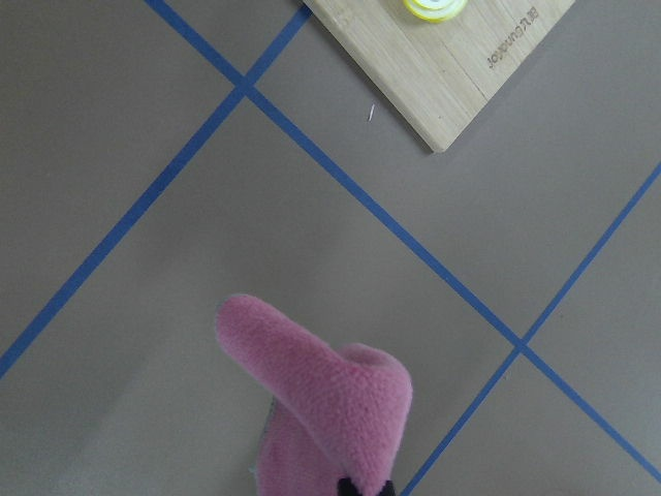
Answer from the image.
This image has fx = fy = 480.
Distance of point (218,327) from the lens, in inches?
8.0 in

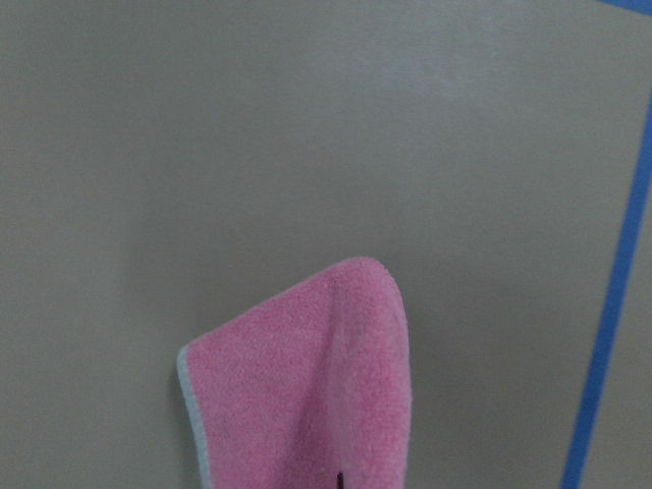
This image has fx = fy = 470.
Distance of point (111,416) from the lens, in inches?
9.0 in

